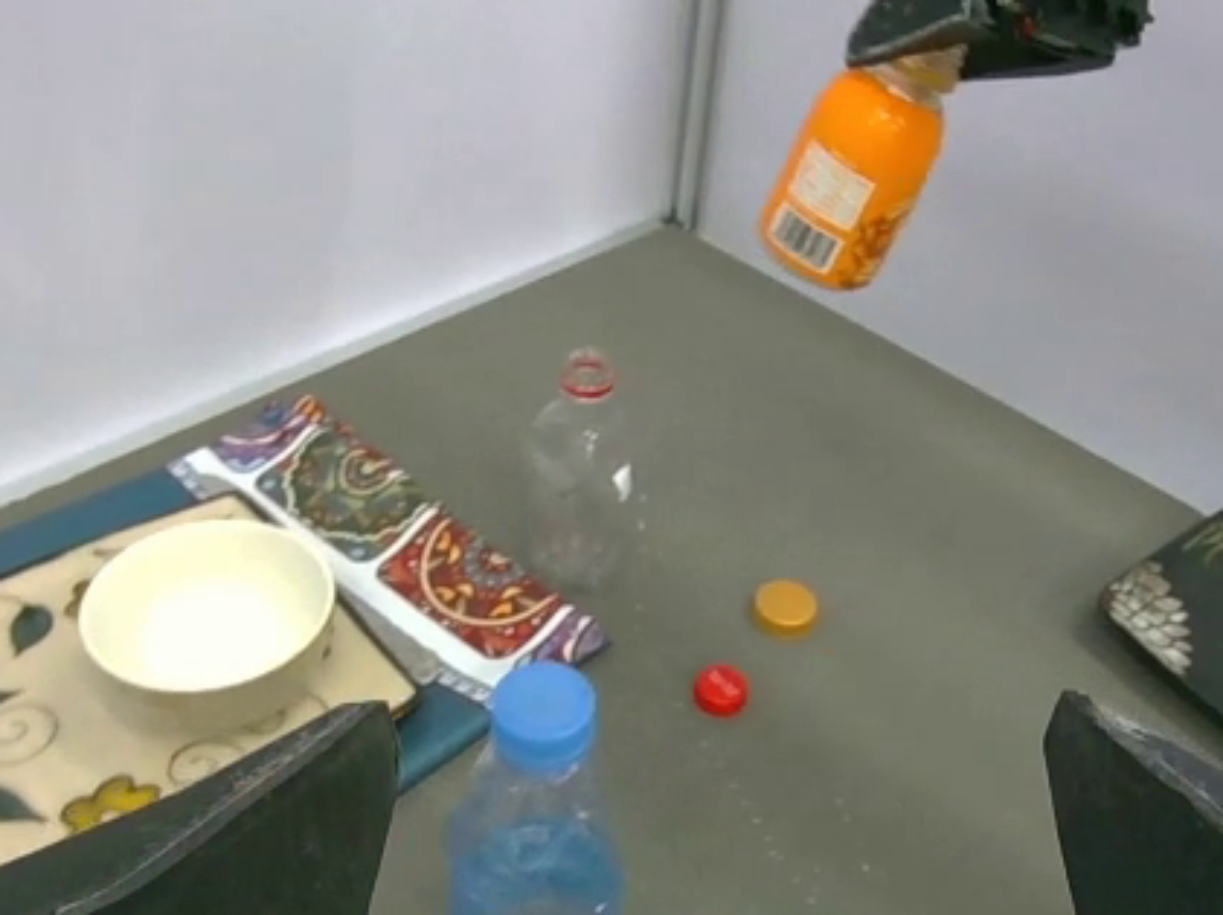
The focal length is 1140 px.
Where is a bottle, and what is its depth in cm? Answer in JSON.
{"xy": [535, 869], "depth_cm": 37.9}
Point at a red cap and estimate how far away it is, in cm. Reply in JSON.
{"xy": [724, 692], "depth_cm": 63.4}
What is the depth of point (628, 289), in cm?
94.9
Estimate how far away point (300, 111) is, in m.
0.74
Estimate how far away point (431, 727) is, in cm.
59.5
